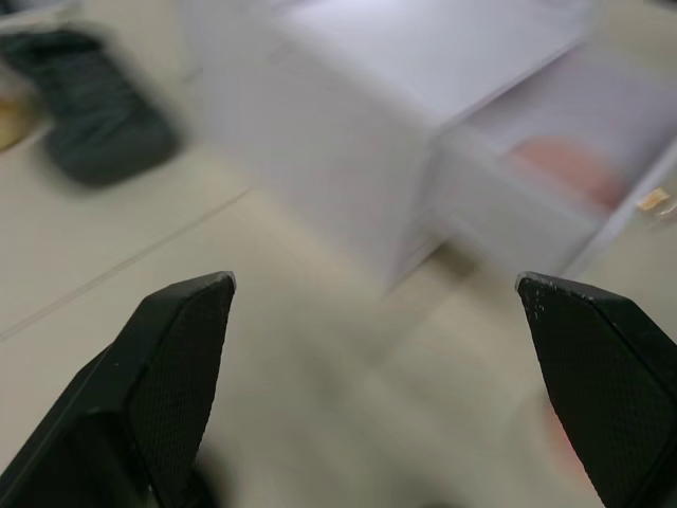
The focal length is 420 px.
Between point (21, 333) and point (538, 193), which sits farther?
point (21, 333)

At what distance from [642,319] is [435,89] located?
14.0cm

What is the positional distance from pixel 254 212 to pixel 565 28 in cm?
22.6

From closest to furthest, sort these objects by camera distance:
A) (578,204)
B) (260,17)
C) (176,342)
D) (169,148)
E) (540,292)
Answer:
(176,342), (540,292), (578,204), (260,17), (169,148)

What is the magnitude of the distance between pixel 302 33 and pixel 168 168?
181mm

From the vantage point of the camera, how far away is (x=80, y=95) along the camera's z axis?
0.33 metres

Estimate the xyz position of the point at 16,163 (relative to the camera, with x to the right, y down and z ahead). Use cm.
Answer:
(-25.7, -6.9, 32.8)

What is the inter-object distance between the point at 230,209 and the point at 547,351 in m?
0.25

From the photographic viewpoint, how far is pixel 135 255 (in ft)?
0.89

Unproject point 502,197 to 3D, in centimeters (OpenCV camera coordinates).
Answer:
(7.1, -2.3, 17.7)

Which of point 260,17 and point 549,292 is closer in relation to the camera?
point 549,292

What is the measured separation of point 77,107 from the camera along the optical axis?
317 mm

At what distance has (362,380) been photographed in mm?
220

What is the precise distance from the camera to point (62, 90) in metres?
0.33

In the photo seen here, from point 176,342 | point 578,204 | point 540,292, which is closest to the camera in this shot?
point 176,342

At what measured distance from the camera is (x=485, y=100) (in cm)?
18.6

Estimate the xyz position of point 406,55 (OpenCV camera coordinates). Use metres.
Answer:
(0.034, -0.096, 0.203)

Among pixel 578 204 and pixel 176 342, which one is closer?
pixel 176 342

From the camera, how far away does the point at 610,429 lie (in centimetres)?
6.7

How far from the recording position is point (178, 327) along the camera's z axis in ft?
0.23

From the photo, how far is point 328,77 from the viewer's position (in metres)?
0.19

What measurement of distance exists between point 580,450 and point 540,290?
0.03 meters

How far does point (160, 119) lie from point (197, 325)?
0.28 m
